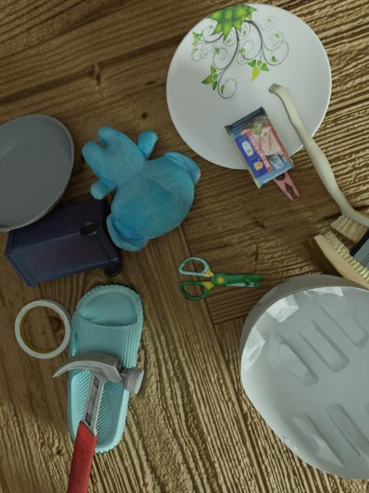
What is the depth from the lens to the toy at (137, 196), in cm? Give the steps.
Opposite edges: (140, 133), (140, 249)
True span across the view ≈ 17.0 cm
Span in the image = 249 - 133 = 116 px
Focal length ≈ 650 px
Distance = focal length · true span / span in the image = 650 · 17.0 / 116 = 95.3 cm
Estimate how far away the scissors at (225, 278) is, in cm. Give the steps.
Opposite edges: (180, 264), (259, 287)
True span across the view ≈ 12.4 cm
Span in the image = √((259 - 180)² + (287 - 264)²) = 82 px
Distance = focal length · true span / span in the image = 650 · 12.4 / 82 = 98.3 cm
